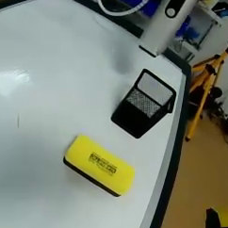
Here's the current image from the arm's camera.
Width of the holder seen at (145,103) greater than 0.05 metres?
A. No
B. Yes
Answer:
B.
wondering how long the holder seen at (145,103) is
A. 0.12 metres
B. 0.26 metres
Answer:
A.
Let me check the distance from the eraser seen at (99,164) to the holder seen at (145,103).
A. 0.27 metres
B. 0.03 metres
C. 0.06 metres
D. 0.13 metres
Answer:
D.
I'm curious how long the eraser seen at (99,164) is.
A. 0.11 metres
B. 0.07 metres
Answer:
A.
